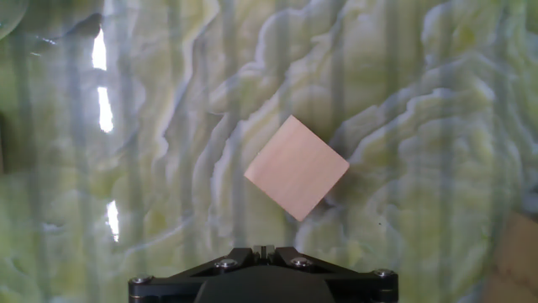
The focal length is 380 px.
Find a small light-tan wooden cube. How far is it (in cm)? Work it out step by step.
Pixel: (296, 168)
Opposite edges: (271, 198), (321, 140)
Apparent size = √((321 − 271)² + (198 − 140)²) = 77 px
Actual size ≈ 5.0 cm
Distance = focal length × actual size / apparent size = 380 × 5.0 / 77 = 24.7 cm
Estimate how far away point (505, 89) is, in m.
0.282
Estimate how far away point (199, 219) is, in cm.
29.8
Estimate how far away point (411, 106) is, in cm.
28.5
